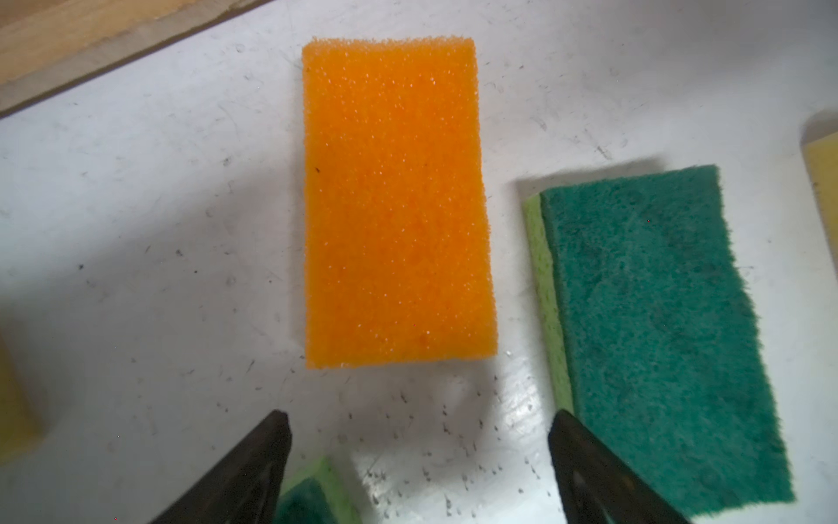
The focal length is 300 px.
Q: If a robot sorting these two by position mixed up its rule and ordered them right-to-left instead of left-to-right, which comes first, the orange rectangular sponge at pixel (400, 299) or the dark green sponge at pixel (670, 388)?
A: The dark green sponge.
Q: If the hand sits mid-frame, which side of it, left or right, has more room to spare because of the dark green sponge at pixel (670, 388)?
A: Left.
